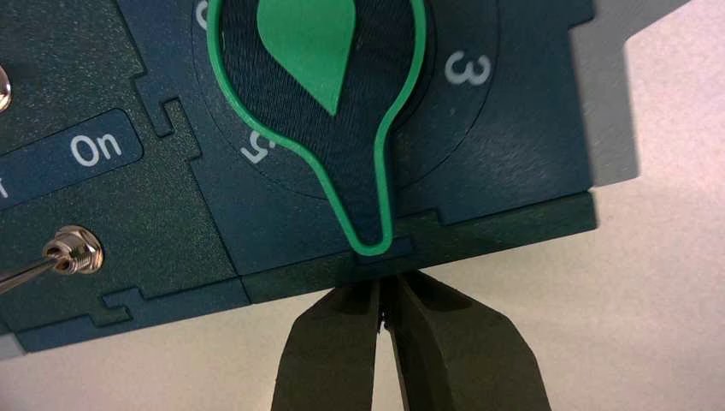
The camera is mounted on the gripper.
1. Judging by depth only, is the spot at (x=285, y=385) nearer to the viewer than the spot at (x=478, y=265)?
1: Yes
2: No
1
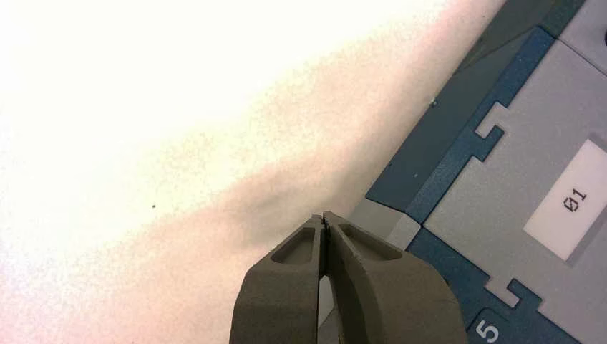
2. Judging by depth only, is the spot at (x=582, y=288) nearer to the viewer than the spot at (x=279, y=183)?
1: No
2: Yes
2
